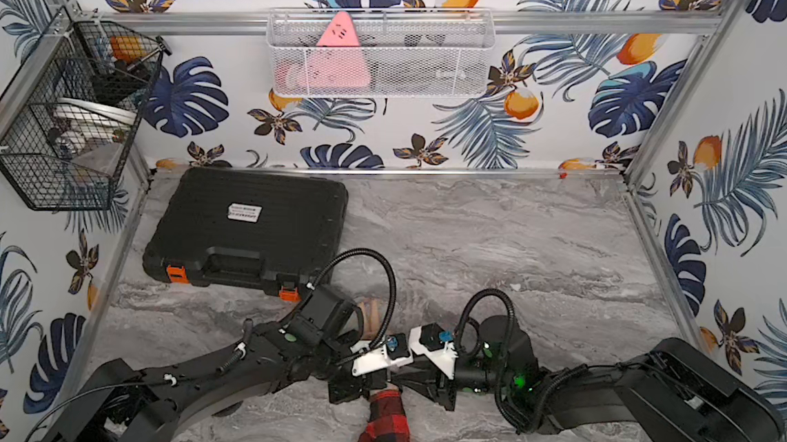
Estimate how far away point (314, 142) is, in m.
1.218
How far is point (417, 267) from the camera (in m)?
1.073
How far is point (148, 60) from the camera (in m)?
0.947
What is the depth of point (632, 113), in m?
1.159
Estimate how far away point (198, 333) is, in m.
0.977
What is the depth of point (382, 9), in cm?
94.6
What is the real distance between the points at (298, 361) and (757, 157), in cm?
84.3
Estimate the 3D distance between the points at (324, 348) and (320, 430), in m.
0.216
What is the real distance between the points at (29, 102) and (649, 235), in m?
1.252
